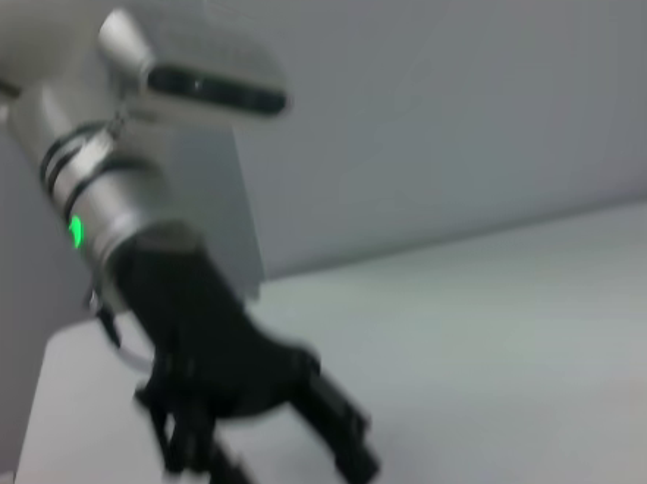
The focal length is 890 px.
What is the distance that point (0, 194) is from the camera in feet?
3.59

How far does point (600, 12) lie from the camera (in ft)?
2.61

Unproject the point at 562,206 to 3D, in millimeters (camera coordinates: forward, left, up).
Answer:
(856, -232, 35)

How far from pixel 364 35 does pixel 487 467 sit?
41.0 cm

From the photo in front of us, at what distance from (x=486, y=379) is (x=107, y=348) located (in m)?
0.33

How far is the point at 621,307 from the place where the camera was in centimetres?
66.6

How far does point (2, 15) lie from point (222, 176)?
2.183ft

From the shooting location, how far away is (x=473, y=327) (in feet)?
2.21

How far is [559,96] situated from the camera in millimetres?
816

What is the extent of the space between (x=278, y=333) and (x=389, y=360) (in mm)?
113

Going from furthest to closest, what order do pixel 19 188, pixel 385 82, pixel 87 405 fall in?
pixel 19 188 → pixel 385 82 → pixel 87 405

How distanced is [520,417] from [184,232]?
0.25 m

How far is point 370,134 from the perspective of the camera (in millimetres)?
804

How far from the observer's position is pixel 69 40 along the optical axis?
1.530 ft

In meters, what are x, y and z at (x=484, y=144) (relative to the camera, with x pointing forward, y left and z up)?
(0.822, -0.150, 0.091)

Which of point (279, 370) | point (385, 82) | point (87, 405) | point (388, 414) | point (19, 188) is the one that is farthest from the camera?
point (19, 188)

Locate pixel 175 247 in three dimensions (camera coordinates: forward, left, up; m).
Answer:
(0.426, 0.070, -0.003)

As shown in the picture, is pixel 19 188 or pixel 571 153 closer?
pixel 571 153

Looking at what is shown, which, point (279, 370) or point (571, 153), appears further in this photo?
point (571, 153)

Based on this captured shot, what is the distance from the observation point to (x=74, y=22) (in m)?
0.47

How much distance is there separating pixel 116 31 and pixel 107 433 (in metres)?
0.32

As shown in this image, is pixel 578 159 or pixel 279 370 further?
pixel 578 159

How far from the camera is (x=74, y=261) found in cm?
113.9
